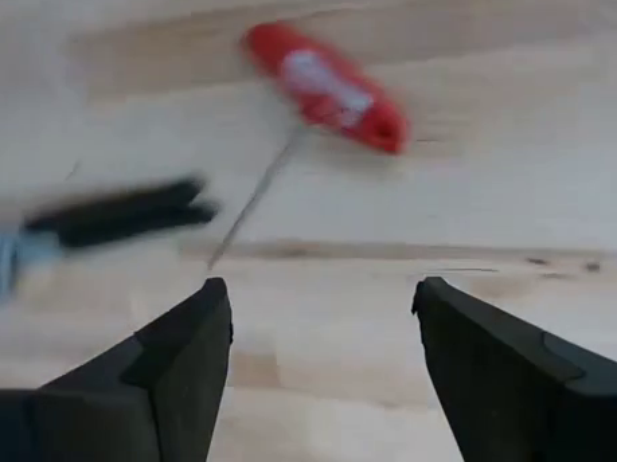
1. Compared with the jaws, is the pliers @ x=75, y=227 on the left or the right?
left
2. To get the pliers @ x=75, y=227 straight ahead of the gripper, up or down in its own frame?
down
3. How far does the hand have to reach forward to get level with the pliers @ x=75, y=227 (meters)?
0.124 meters
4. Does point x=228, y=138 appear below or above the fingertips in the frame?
above
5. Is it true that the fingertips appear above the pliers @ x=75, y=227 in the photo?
no
